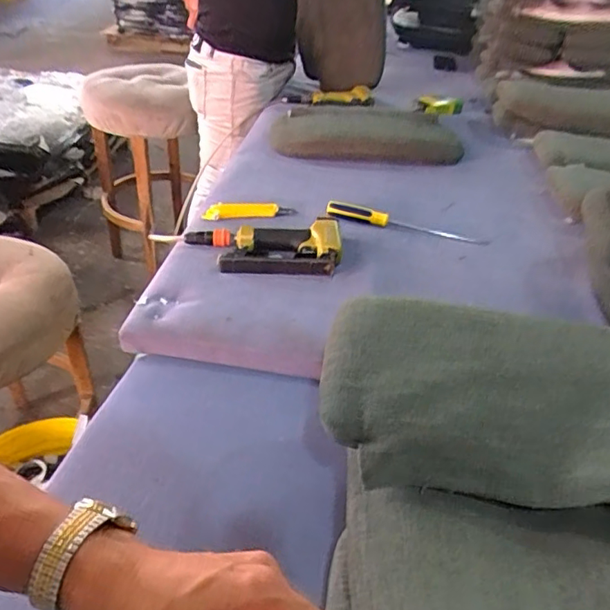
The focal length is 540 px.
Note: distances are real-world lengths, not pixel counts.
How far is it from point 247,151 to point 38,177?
1.501 meters

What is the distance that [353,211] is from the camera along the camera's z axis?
39.46 inches

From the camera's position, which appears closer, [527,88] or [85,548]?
[85,548]

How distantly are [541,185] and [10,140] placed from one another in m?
2.176

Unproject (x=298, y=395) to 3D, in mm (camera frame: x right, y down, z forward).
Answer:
(-8, 118, 700)

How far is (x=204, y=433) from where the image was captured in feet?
2.199

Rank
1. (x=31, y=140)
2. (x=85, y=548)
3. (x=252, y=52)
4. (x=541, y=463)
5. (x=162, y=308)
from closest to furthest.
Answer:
(x=85, y=548) < (x=541, y=463) < (x=162, y=308) < (x=252, y=52) < (x=31, y=140)

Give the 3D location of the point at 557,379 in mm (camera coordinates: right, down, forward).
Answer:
(234, 69, 503)

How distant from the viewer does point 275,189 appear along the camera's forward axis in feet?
4.037

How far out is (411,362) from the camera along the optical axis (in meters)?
0.497

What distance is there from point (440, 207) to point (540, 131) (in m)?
0.390

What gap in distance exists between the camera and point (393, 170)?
1.182 metres

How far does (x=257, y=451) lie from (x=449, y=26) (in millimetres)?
1983

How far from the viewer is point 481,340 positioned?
1.749 ft

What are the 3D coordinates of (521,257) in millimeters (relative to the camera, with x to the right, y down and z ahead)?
(375, -82, 938)

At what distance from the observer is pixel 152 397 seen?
2.299 ft

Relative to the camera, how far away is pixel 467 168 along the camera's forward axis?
1231 millimetres

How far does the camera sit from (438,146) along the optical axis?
3.981 ft

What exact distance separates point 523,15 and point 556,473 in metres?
1.261

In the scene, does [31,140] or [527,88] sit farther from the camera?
[31,140]

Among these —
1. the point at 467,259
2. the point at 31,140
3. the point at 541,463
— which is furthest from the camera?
the point at 31,140

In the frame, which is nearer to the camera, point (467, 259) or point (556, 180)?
point (467, 259)

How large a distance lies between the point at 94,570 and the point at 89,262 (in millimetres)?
2123
